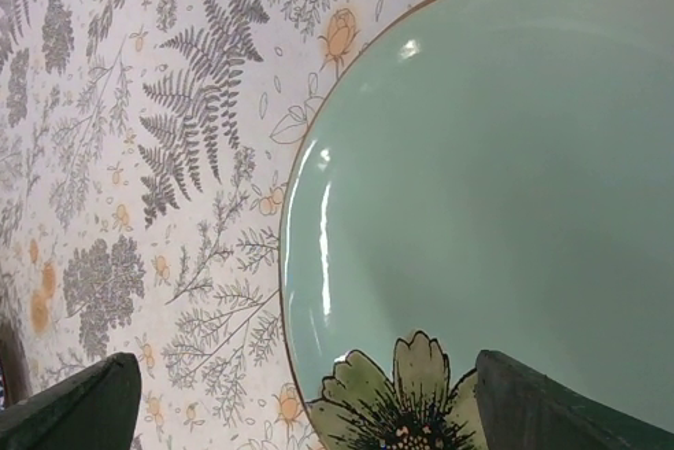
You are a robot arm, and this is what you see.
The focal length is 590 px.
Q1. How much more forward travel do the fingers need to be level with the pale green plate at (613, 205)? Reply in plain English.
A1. The approach depth from the fingertips to the pale green plate at (613, 205) is about 5.6 cm.

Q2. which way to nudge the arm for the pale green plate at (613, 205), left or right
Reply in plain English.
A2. In this image, the pale green plate at (613, 205) sits on the gripper's right.

